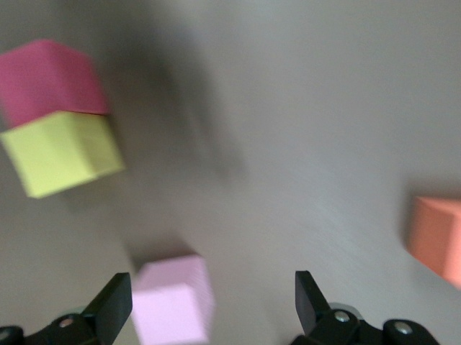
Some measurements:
In this wrist-cam shot, is the red block at 434,244 on the left or the right side of the fingers?
right

The gripper tips — how far from the small matte yellow foam cube in millimeters?
172

Give the along-axis distance from the fingertip plane to the pink block at 47,77. Report lengths in millimeters.
82

How far in the gripper's pointing direction does the red block at 434,244 lie beyond the fingertips in millimeters?
91

Tell me which way, left or right, the TCP should go for the pink block at 47,77.
left

